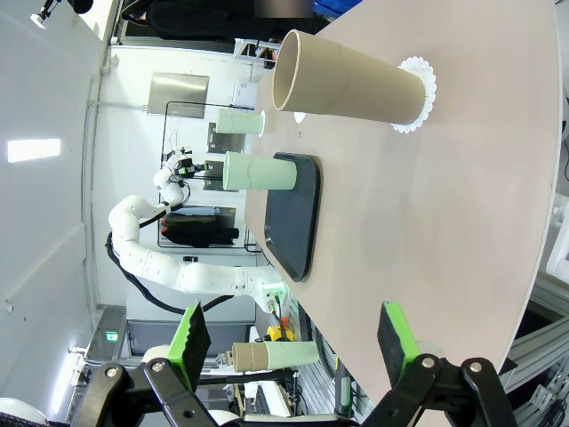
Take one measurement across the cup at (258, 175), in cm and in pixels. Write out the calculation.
Physical size: about 7.0 cm
Edge pixels: (258, 189), (260, 157)
Apparent size = sqrt((260 - 258)^2 + (189 - 157)^2) = 32 px
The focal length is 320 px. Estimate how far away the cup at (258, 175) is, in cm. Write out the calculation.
Distance = focal length * physical size / apparent size = 320 * 7.0 / 32 = 70.0 cm
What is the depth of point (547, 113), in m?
0.18
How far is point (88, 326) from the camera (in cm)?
385.5
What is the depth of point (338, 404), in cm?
67.4
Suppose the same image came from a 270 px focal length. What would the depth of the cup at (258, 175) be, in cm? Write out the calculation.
Distance = focal length * physical size / apparent size = 270 * 7.0 / 32 = 59.1 cm
